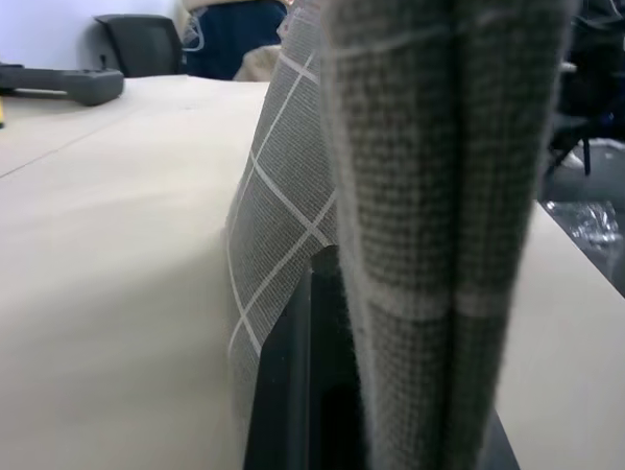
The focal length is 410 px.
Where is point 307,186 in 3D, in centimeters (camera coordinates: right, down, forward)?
(-0.1, -1.2, 10.4)

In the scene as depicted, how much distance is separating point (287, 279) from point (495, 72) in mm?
74

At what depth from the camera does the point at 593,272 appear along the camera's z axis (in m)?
0.210

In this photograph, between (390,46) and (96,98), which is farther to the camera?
(96,98)

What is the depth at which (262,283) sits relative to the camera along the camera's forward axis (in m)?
0.115

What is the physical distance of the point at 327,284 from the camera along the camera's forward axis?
0.234 ft

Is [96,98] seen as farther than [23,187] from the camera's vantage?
Yes

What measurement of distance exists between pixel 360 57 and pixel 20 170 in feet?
1.151

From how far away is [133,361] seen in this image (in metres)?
0.145

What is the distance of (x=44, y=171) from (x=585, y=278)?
0.363 m

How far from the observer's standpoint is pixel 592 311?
18.1cm

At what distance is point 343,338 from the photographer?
62 millimetres

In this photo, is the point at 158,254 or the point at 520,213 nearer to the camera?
the point at 520,213

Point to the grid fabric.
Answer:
(446, 192)

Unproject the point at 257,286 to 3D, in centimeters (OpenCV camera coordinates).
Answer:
(-1.6, 1.5, 11.8)

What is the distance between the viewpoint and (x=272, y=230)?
11.5 cm

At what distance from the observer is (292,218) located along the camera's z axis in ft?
0.350
